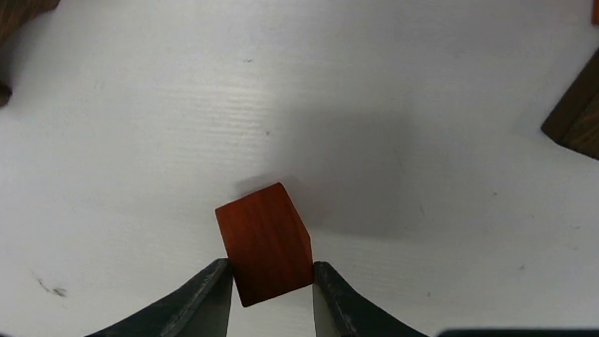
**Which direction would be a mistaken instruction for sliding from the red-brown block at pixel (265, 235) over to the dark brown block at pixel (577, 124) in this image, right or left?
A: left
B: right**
A: left

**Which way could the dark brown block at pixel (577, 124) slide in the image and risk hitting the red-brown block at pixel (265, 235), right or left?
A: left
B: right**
A: left

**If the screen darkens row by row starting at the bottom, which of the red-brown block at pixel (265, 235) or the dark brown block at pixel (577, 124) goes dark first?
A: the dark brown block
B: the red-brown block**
B: the red-brown block

